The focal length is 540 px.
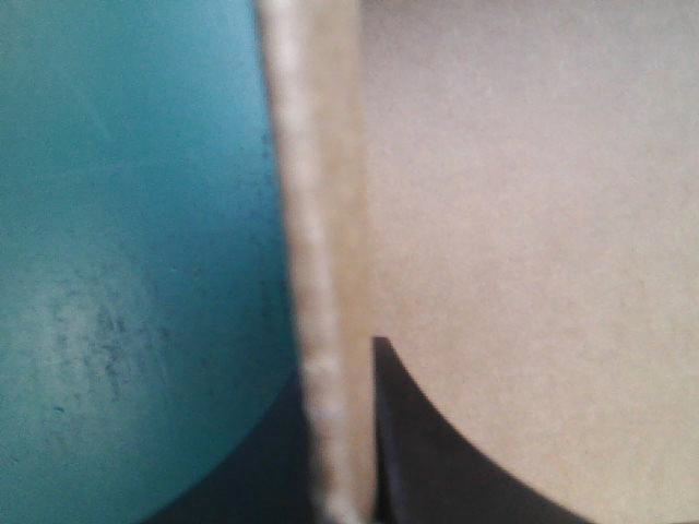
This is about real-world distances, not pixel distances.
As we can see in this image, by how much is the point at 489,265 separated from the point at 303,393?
15.6 cm

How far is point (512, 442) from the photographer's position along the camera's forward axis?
0.236m

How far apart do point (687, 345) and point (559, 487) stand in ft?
0.272

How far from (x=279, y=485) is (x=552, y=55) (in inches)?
8.34

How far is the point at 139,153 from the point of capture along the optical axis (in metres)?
0.227

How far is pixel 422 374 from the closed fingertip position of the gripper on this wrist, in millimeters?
119

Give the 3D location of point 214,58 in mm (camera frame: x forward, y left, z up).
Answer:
(224, 54, 73)

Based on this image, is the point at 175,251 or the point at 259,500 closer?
the point at 259,500

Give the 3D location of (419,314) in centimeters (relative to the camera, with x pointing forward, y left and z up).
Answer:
(22.8, -3.2, -3.4)

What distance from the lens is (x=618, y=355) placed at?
0.235 meters

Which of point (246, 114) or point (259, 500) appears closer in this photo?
point (259, 500)

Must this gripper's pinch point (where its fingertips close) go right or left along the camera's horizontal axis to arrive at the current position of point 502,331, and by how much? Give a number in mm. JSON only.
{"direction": "right", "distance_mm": 66}

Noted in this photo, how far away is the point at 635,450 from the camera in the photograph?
0.239 m

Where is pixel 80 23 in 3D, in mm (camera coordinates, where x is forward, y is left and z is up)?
(222, 108, 86)

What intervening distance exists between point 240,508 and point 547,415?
20.7 cm

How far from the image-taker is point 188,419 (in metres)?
0.238

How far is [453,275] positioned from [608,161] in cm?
8.1

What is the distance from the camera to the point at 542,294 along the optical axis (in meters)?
0.232

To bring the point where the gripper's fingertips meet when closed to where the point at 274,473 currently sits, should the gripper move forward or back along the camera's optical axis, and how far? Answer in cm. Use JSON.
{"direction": "back", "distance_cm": 5.1}

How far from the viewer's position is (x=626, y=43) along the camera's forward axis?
0.225 meters

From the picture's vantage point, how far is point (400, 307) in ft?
0.748

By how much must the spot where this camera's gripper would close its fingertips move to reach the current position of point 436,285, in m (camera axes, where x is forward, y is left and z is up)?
(0.108, -0.037, 0.010)

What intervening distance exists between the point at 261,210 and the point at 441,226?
0.077 metres

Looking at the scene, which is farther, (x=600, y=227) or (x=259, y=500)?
(x=600, y=227)

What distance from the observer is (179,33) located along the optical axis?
22.3cm
